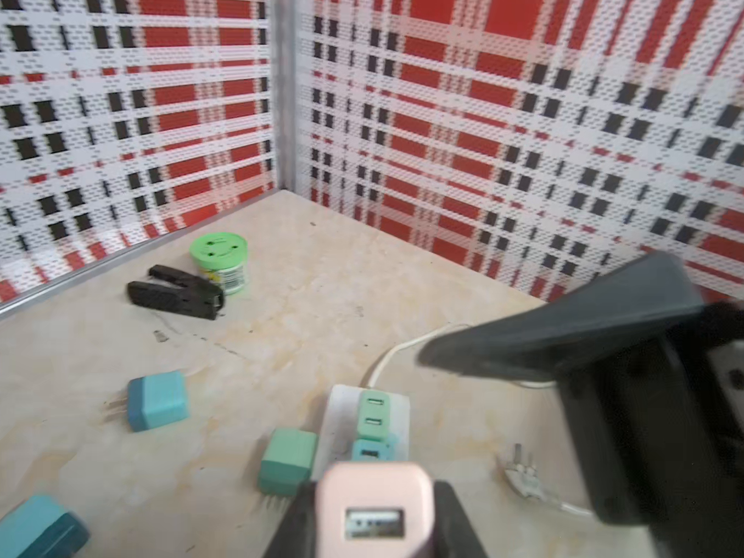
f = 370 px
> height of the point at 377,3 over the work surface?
11.8 in
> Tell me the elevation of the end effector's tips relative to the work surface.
8.8 in
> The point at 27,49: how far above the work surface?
8.8 in
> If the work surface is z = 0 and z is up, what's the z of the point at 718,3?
13.9 in
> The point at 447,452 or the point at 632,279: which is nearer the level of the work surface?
the point at 447,452
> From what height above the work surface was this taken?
12.6 in
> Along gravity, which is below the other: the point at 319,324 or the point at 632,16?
the point at 319,324
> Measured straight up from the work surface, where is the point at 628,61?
11.5 in
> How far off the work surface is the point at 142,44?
8.9 in
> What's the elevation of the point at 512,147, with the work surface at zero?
6.6 in
